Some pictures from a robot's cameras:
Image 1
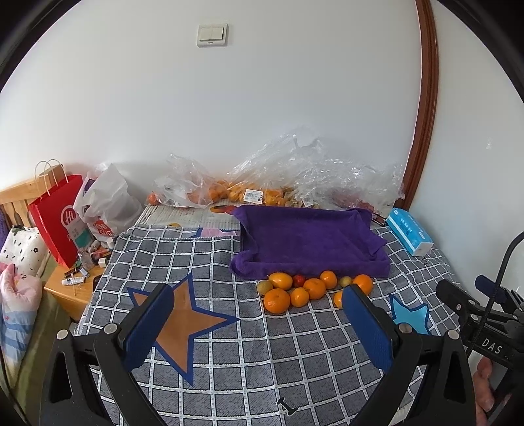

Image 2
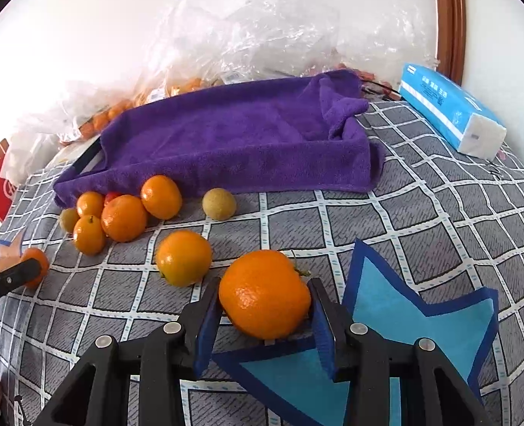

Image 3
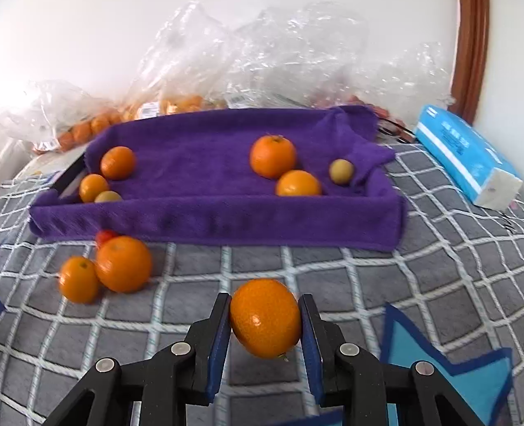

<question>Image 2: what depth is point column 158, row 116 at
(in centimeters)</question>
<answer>32.3 cm.</answer>
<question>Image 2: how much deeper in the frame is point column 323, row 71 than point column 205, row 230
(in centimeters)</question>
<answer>16.0 cm.</answer>
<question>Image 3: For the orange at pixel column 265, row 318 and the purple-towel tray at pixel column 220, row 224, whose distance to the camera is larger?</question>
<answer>The purple-towel tray.</answer>
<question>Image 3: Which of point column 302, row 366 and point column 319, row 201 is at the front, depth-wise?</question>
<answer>Point column 302, row 366.</answer>
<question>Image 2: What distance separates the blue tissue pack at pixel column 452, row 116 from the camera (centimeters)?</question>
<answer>18.1 cm.</answer>
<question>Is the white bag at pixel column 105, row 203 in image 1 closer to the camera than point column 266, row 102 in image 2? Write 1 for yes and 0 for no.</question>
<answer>0</answer>
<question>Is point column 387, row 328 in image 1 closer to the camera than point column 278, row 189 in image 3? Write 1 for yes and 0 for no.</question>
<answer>1</answer>
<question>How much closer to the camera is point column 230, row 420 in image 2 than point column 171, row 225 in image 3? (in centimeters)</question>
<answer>9.9 cm.</answer>
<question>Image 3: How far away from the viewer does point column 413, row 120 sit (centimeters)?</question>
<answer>38.3 cm.</answer>
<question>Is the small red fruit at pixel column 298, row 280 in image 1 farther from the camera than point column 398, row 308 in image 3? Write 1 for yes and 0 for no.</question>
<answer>1</answer>
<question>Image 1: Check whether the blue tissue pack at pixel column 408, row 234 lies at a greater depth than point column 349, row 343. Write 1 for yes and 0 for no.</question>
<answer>1</answer>
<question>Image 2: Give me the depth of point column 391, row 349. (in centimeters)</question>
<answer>6.3 cm.</answer>
